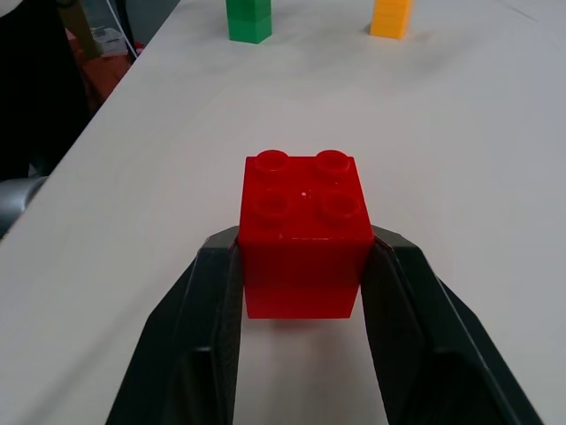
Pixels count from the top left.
Operator: How far do you reckon the green cube seen at x=248, y=16 is from the red cube seen at x=305, y=234?
Robot: 271 mm
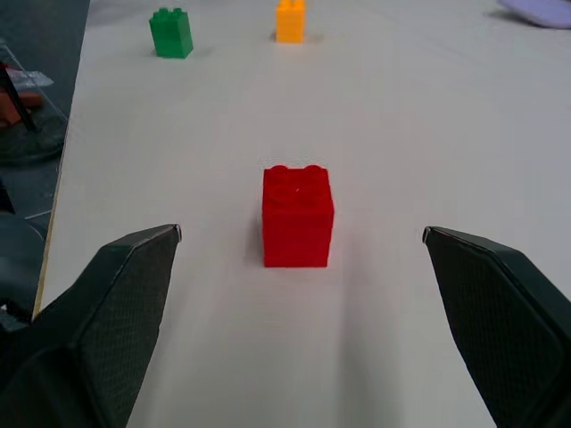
Operator: How far do you reckon the red cube seen at x=296, y=215 is from the point at x=104, y=173?
Robot: 144 mm
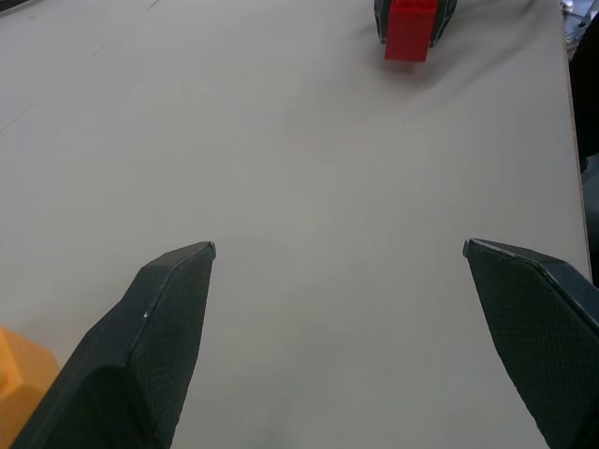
Operator: How far do you reckon the red cube seen at x=409, y=28 is from the point at x=582, y=297?
Robot: 255 mm
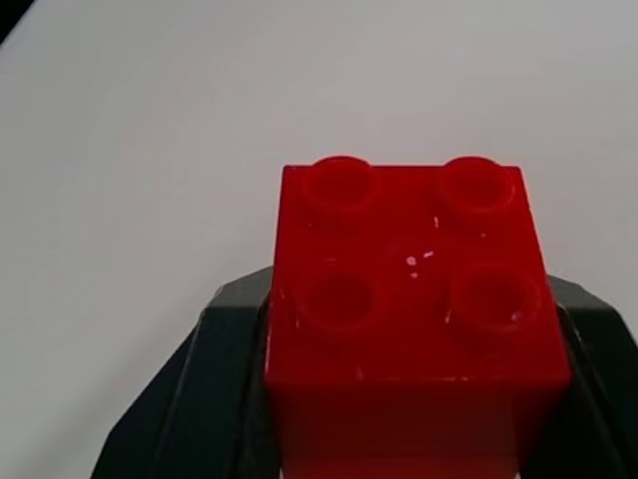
Operator: How far do you reckon the red cube seen at x=410, y=326 is from the point at x=331, y=437?
Robot: 16 mm
